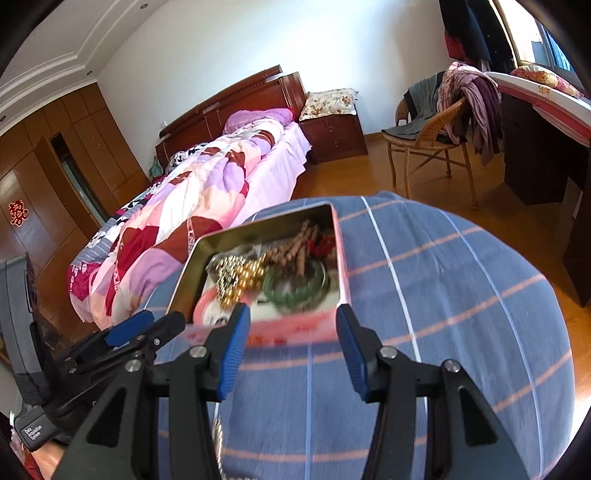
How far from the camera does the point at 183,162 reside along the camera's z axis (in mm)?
1407

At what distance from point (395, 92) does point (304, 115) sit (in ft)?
3.22

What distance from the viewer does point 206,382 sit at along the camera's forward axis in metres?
0.07

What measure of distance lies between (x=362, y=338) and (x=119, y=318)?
84.9 cm

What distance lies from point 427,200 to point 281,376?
1.33 meters

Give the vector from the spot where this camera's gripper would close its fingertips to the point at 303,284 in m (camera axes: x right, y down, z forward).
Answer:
(0.014, -0.005, 0.092)

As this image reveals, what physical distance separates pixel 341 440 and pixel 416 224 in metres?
0.23

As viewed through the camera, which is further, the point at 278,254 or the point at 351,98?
the point at 351,98

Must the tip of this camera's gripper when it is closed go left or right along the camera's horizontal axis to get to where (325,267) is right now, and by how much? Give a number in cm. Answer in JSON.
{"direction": "right", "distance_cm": 4.0}

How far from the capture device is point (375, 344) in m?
0.08

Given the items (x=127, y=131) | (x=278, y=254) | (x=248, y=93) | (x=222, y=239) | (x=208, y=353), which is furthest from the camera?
(x=127, y=131)

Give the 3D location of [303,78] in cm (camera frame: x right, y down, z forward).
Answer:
(14.8, -172.1, 175.9)

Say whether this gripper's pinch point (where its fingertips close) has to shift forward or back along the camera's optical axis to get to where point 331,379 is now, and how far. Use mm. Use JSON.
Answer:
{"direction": "forward", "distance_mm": 34}

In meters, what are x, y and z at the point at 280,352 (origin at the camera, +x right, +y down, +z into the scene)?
(-0.008, 0.095, 0.200)

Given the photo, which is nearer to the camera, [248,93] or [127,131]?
[248,93]

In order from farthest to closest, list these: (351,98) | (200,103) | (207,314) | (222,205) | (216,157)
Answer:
(200,103)
(351,98)
(216,157)
(222,205)
(207,314)

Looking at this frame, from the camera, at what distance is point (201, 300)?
0.917ft

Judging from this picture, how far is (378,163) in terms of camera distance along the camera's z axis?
5.538 feet

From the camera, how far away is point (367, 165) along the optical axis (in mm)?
1715

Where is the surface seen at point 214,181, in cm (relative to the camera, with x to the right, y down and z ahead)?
(-29.4, -27.8, 83.1)

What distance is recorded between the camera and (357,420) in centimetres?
12.9

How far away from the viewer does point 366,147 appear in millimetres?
1830

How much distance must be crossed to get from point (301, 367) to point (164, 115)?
325.9 centimetres

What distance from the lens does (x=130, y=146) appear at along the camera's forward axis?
2649 mm

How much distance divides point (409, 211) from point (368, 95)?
2.20 metres

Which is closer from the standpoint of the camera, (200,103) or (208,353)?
(208,353)

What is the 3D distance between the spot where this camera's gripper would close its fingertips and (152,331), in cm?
10.0
